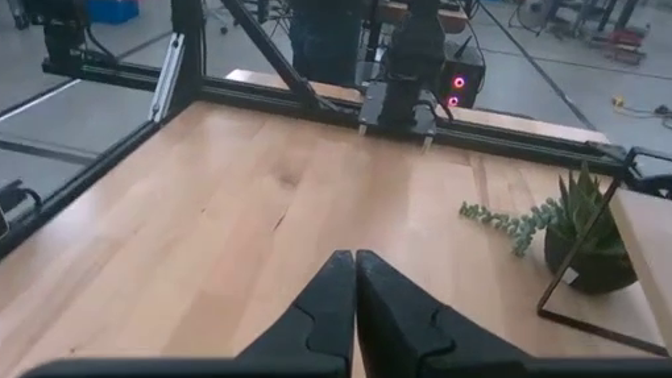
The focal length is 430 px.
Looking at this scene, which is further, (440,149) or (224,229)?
(440,149)

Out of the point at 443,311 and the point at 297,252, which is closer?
the point at 443,311

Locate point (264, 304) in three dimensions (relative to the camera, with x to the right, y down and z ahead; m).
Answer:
(-0.064, 0.103, 0.375)

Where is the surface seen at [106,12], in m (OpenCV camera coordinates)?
(-2.089, -1.603, 3.809)

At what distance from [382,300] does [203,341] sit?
299 mm

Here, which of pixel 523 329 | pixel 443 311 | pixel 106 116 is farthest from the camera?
pixel 106 116

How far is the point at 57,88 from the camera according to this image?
8.337 feet

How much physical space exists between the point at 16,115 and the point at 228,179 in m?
2.352

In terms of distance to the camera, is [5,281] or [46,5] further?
[46,5]

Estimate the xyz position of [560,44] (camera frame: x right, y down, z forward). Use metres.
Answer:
(2.402, -1.550, 4.714)

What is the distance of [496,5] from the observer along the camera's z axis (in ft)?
16.124

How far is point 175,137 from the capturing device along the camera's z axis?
612mm

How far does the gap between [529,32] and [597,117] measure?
1980 mm

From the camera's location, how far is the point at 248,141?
0.628m

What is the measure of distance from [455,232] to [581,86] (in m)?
4.115

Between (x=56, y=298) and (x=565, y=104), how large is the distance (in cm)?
384.9

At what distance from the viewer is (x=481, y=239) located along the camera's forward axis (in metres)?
0.503

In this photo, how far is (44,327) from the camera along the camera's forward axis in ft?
1.058

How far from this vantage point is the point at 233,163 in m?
0.569

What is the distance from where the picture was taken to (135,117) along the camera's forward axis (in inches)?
91.98

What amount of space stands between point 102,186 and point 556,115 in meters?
3.437

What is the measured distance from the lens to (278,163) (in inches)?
23.00

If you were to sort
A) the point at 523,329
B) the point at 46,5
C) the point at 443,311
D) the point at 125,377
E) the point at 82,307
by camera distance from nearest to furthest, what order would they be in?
1. the point at 125,377
2. the point at 443,311
3. the point at 82,307
4. the point at 523,329
5. the point at 46,5
